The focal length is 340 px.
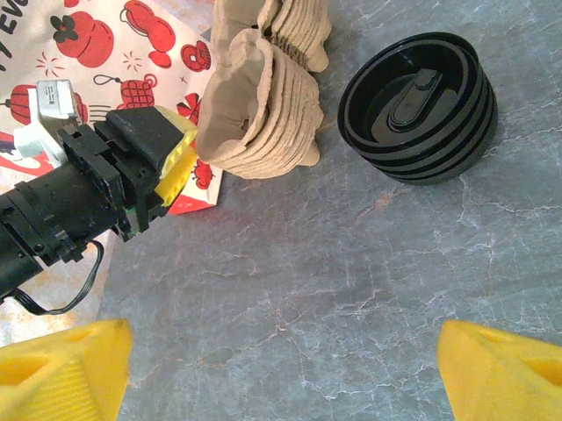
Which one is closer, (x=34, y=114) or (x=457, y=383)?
(x=457, y=383)

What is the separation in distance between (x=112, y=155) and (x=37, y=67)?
159 mm

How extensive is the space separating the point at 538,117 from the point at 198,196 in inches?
13.04

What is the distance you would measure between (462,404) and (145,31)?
0.432 meters

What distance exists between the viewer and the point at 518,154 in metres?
0.220

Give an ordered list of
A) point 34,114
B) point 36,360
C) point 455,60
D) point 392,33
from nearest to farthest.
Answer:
point 36,360 → point 455,60 → point 34,114 → point 392,33

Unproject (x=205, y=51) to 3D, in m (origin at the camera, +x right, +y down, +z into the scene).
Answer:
(-0.101, -0.201, 0.439)

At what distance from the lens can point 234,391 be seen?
13.25 inches

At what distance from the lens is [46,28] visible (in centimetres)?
31.2

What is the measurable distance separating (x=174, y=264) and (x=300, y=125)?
292mm

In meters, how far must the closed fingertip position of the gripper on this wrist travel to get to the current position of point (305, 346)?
0.218

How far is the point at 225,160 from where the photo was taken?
289 mm

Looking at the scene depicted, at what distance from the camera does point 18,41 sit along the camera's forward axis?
292 mm

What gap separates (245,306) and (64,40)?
1.026ft

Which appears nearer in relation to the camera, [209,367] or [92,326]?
[92,326]

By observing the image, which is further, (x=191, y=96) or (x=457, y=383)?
(x=191, y=96)

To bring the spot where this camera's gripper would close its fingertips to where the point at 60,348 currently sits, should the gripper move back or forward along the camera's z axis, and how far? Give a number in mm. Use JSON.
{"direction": "back", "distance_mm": 21}

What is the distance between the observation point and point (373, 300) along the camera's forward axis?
26.2 centimetres

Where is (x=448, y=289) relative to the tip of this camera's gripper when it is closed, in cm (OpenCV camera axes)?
(10.9, 2.0, 13.5)

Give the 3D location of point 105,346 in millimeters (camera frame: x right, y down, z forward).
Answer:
(-42, 33, 80)

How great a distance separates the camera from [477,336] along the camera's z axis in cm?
7.9

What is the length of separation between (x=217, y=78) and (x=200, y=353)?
29.7 centimetres

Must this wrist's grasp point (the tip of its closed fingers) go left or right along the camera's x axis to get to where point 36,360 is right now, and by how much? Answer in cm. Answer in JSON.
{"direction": "left", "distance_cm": 5.1}

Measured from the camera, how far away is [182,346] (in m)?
0.414

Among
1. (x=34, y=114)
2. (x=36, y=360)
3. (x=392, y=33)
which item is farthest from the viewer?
(x=392, y=33)

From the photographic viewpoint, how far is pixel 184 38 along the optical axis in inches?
16.45

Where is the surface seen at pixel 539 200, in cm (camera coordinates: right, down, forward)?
(15.5, -0.4, 20.6)
